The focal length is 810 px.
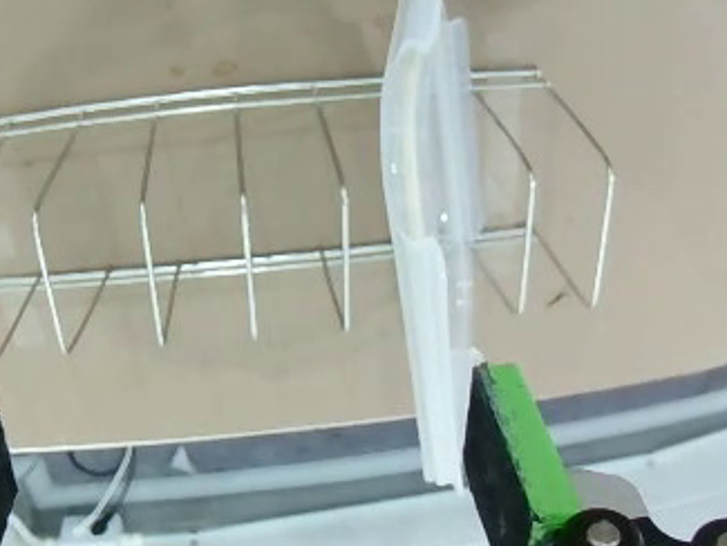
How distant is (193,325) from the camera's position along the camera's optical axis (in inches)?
17.08

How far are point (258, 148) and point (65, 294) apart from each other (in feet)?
0.432

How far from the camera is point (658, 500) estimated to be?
1651 millimetres

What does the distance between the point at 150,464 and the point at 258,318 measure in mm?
1360

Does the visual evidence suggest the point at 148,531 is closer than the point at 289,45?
No

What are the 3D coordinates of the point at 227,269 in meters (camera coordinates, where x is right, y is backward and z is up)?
(-0.070, -0.415, 0.002)

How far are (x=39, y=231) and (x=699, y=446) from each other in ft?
5.705

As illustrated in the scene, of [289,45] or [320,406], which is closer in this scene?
[289,45]

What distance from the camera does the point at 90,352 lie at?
435mm

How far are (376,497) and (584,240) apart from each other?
1.388 meters

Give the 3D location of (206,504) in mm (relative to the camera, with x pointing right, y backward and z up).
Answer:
(-333, -1722, -512)

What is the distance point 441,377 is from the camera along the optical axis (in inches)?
10.21

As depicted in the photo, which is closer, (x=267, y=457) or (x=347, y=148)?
(x=347, y=148)

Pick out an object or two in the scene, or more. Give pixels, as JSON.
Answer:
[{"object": "wire rack", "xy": [144, 227]}, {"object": "spare lid", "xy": [437, 184]}]

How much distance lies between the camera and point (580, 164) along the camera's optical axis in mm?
418

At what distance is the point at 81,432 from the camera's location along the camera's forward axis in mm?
463

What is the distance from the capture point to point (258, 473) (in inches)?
68.11

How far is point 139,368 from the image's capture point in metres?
0.444
